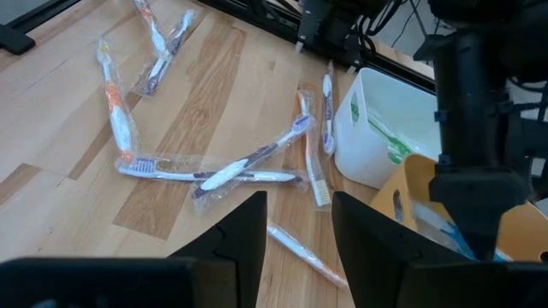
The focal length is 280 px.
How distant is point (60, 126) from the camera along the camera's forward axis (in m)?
0.259

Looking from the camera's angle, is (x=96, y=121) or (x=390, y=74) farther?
(x=390, y=74)

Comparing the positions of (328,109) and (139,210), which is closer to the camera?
(139,210)

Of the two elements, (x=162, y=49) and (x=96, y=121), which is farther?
(x=162, y=49)

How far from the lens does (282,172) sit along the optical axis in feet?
1.022

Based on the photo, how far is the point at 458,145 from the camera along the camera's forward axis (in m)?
0.226

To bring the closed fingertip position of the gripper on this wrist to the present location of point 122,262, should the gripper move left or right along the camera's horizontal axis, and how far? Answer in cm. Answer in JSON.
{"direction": "left", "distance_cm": 3.0}

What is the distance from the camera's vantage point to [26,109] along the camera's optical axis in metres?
0.256

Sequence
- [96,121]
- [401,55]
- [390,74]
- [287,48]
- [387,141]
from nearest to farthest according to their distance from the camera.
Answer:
[96,121]
[387,141]
[287,48]
[390,74]
[401,55]

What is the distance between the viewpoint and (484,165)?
0.212m

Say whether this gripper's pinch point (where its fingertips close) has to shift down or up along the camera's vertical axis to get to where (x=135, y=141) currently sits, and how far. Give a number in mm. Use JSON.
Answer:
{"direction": "up", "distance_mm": 31}

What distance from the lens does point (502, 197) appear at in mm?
187

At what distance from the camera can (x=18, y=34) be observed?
0.294 meters

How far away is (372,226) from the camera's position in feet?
0.244

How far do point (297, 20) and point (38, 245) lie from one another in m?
0.501

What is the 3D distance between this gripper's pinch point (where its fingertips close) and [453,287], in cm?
6.8

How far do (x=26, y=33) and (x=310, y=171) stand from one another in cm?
35.5

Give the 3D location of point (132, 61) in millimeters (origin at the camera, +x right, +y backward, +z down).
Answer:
(-174, -339, -115)

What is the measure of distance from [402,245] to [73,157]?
0.278 meters

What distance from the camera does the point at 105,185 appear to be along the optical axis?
9.55 inches

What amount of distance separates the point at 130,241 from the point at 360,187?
0.856ft

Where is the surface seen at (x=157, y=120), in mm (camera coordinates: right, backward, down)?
(-128, -302, -38)

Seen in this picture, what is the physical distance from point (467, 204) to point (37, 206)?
0.325 metres

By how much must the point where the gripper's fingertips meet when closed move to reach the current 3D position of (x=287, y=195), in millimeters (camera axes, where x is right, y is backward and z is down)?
(4, -196, 26)

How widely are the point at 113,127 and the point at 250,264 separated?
237 millimetres

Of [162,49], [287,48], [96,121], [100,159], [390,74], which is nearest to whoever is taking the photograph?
[100,159]

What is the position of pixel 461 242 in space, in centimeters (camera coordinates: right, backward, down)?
(18.8, -27.6, 8.8)
